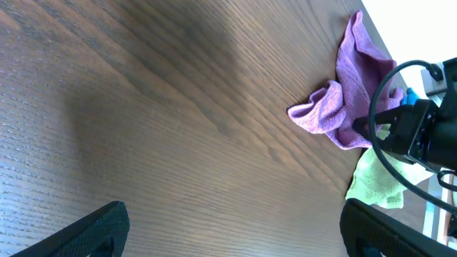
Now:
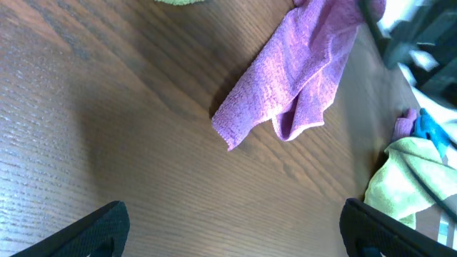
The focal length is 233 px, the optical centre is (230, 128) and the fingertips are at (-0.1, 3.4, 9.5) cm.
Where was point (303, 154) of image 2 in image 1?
[289, 137]
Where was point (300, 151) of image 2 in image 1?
[286, 134]
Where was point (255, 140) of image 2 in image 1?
[237, 124]
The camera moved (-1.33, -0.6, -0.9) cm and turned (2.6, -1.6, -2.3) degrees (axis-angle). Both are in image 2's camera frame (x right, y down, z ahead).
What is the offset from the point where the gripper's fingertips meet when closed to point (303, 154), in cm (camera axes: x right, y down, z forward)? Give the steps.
Same point in image 1: (289, 137)
Lens distortion: small
Corrected for the turn = (289, 137) rotated by (-2.6, 1.6, 2.3) degrees = (296, 150)
Shift in x = 296 - 303 = -7 px, too small to triangulate
Estimated depth ≈ 31.5 cm
Right of the camera = (x - centre x) × depth / focal length = (303 - 230) × 31.5 / 233 = 9.9 cm
Down from the camera = (y - centre y) × depth / focal length = (154 - 128) × 31.5 / 233 = 3.5 cm
From the fingertips = (right, down, depth) - fingertips = (9.9, 3.5, 31.5) - (-0.1, 3.4, 9.5) = (10.0, 0.1, 22.0) cm
If I closed now, would that point be between the fingertips? no
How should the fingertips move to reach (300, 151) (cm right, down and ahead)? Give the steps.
Same point in image 1: (286, 134)
Lens distortion: small
Corrected for the turn = (286, 134) rotated by (-2.6, 1.6, 2.3) degrees = (293, 147)
Shift in x = 293 - 300 = -7 px, too small to triangulate
Estimated depth ≈ 31.0 cm
Right of the camera = (x - centre x) × depth / focal length = (300 - 230) × 31.0 / 233 = 9.3 cm
Down from the camera = (y - centre y) × depth / focal length = (151 - 128) × 31.0 / 233 = 3.1 cm
From the fingertips = (right, down, depth) - fingertips = (9.3, 3.1, 31.0) - (-0.1, 3.4, 9.5) = (9.4, -0.3, 21.5) cm
If I closed now, would that point be between the fingertips? no
